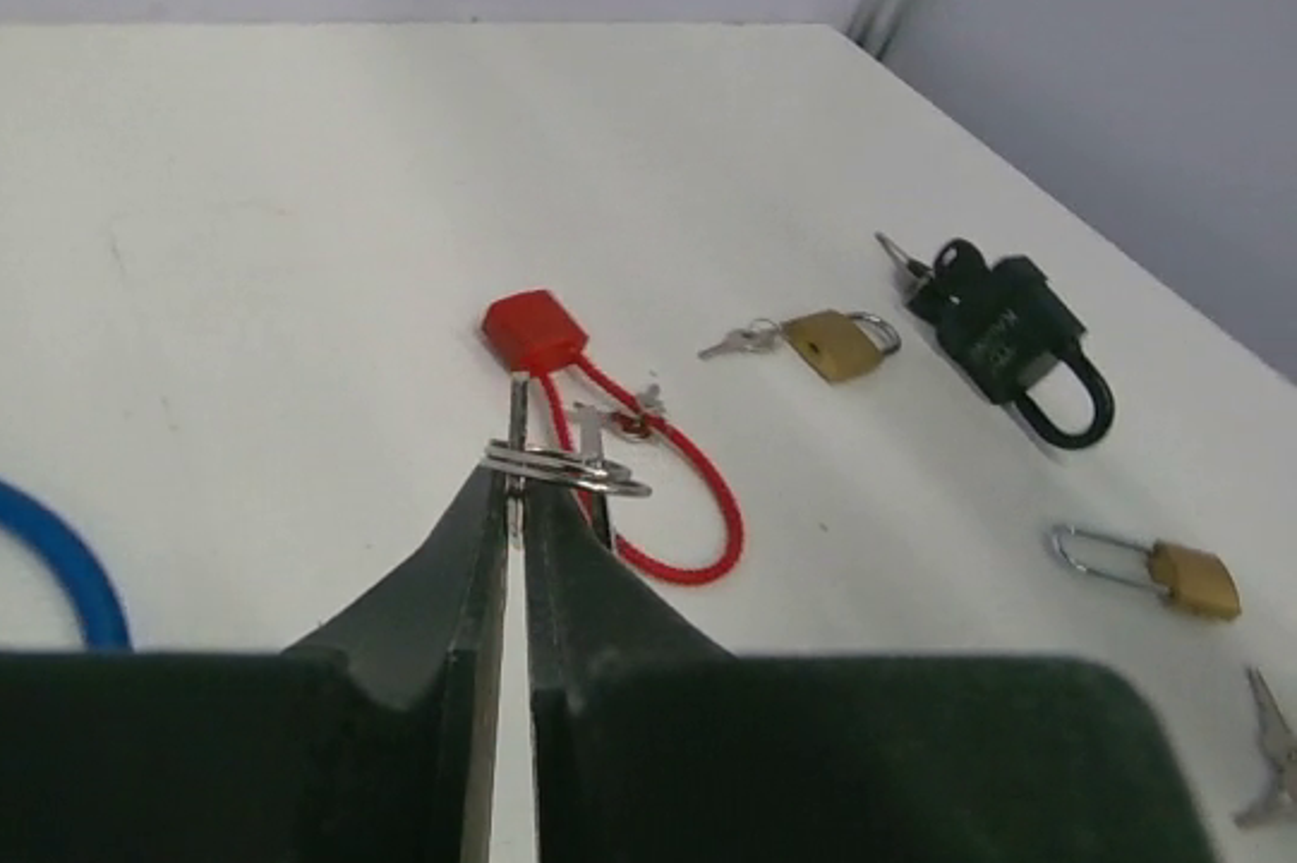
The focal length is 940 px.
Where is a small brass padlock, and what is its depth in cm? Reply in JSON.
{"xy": [835, 344], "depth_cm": 43.1}
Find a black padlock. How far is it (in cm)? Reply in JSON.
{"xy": [1000, 322], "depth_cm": 43.0}
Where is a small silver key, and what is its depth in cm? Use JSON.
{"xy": [761, 334], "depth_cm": 43.5}
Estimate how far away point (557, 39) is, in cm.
61.5
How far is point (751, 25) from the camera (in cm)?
71.4
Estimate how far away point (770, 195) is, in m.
0.54
